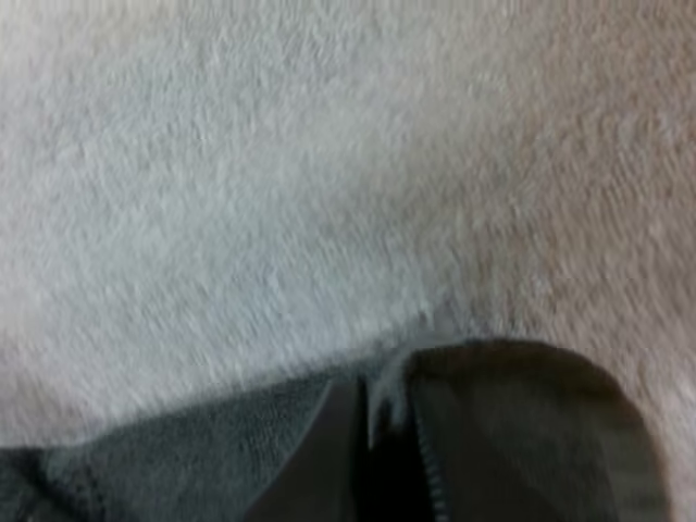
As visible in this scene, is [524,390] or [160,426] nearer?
[524,390]

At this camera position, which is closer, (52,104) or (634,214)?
(634,214)

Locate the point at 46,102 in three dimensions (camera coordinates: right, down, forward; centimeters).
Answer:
(-13.8, -7.5, 29.8)

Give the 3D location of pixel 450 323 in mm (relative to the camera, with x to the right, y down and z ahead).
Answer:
(31, 17, 216)

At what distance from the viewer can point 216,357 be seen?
258mm

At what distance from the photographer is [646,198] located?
0.196 metres

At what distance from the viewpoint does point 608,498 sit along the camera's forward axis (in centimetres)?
18.6

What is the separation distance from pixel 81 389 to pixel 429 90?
19.1 centimetres

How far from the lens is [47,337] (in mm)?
296

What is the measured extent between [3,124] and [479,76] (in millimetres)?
223

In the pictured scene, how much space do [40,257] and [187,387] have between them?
0.101m

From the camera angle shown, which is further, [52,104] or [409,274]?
[52,104]

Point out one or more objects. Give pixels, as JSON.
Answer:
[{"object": "towel", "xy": [218, 458]}]

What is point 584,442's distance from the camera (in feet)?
0.624

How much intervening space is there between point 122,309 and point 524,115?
0.583 ft

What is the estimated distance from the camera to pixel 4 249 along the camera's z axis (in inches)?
12.12

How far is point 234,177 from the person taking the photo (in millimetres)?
256

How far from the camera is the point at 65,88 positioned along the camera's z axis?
0.961 ft
